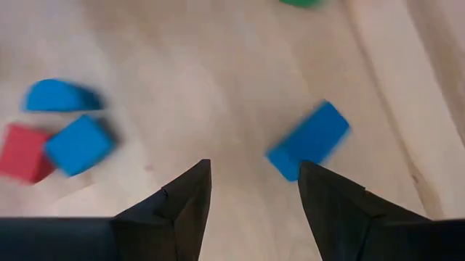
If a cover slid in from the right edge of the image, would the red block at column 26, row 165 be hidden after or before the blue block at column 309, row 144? after
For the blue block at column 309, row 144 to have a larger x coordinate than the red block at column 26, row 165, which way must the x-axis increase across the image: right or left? right
